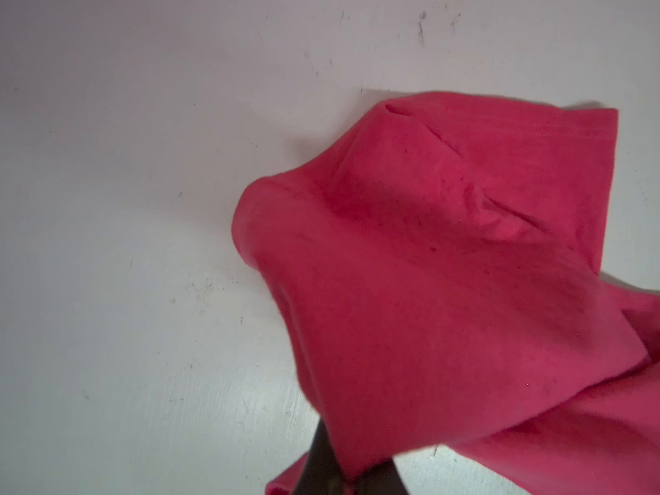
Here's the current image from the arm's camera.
lens-to-surface at (256, 359) distance = 20.0 centimeters
Euclidean the surface at (135, 331)–the surface at (61, 385) = 5.9 centimeters
the surface at (61, 385) depth estimate = 20.1 centimeters
